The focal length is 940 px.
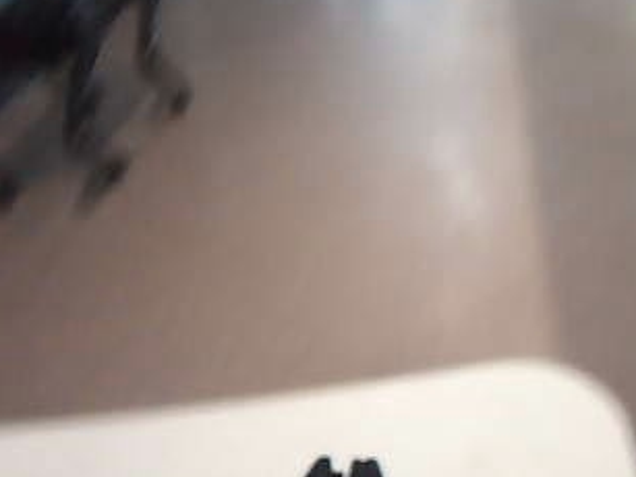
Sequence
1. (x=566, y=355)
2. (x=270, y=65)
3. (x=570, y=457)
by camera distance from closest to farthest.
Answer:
(x=570, y=457), (x=566, y=355), (x=270, y=65)

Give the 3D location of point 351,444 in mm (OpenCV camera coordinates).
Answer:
(15, 90, 430)

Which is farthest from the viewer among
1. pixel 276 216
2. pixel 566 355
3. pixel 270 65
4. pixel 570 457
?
pixel 270 65

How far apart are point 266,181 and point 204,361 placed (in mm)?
664

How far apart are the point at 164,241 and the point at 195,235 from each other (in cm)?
6.6

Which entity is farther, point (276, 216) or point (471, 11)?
point (471, 11)

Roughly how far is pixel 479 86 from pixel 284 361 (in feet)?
4.024

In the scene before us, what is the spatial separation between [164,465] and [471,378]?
0.471 feet

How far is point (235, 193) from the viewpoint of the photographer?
7.313 ft

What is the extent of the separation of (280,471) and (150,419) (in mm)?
77

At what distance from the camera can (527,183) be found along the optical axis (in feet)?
6.889

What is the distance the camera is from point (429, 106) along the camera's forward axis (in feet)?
8.282

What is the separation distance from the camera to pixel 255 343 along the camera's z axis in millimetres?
1730

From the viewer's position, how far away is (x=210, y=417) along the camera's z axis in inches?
18.20

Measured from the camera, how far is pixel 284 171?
2.303 m

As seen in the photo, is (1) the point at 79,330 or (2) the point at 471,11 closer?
(1) the point at 79,330

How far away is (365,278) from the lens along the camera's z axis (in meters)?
1.858

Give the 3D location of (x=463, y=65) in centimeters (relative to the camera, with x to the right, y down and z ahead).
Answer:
(42.8, -51.3, 274.7)

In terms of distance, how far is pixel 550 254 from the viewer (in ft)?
6.037

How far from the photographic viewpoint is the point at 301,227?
2.067 m

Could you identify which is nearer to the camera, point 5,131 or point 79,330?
point 79,330

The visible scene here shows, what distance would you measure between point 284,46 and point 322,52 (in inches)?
6.28

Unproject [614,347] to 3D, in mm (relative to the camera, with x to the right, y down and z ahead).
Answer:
(501, 186, 1579)
